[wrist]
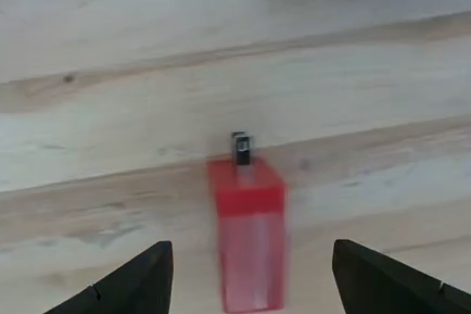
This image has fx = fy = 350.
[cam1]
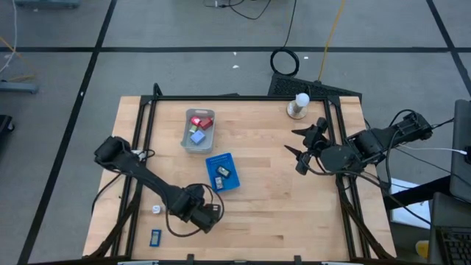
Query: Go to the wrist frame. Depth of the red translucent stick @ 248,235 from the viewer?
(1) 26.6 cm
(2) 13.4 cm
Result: (2)
